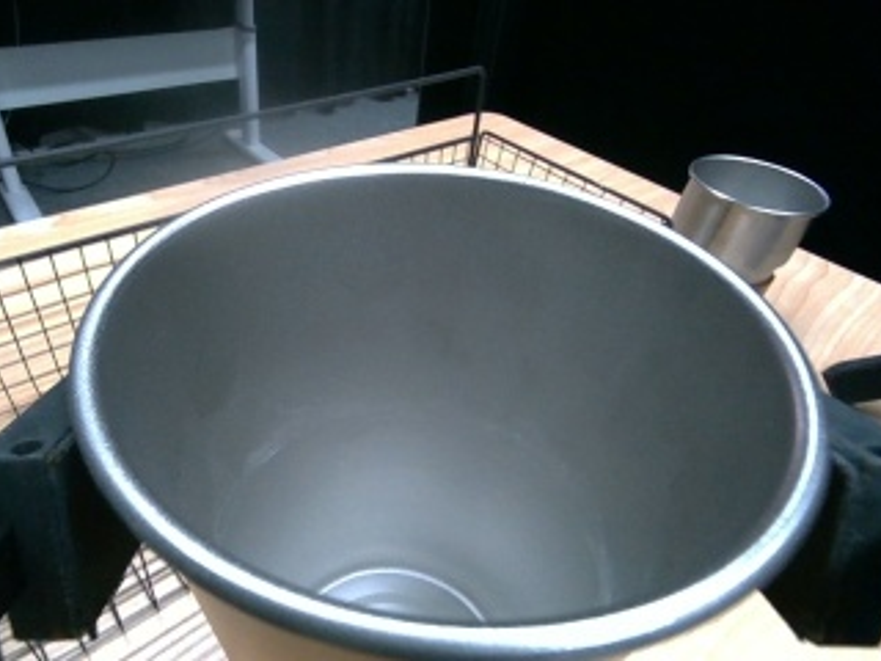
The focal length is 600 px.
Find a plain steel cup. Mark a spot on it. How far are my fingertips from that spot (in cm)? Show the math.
Where the fingertips would meet: pixel (406, 370), depth ~ 11.4 cm
Plain steel cup: pixel (750, 235), depth ~ 34.4 cm
Ahead = object depth - fingertip depth = 34.4 - 11.4 = 23.0 cm
Right of the fingertips ~ 21.9 cm
Down from the fingertips ~ -6.3 cm
Distance = sqrt(ahead**2 + right**2 + down**2) = sqrt(23.0**2 + 21.9**2 + (-6.3)**2) = 32.4 cm
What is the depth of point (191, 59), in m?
1.74
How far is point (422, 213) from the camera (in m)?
0.10
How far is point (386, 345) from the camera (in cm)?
12.0
